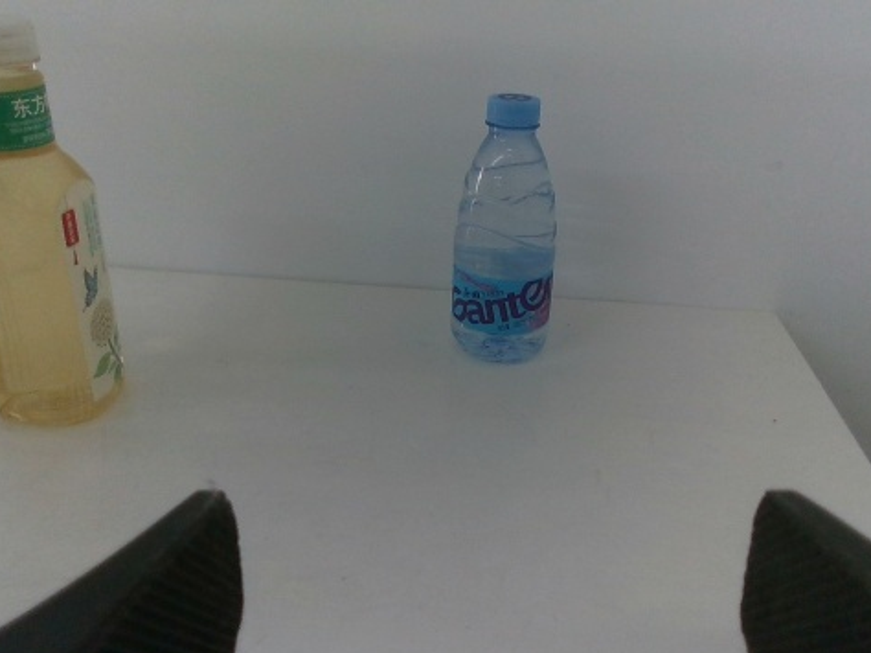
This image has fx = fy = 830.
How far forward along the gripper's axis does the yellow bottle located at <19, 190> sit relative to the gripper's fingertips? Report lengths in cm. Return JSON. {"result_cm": 29.0}
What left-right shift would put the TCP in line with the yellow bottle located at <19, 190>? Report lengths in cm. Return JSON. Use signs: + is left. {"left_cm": 21.0}
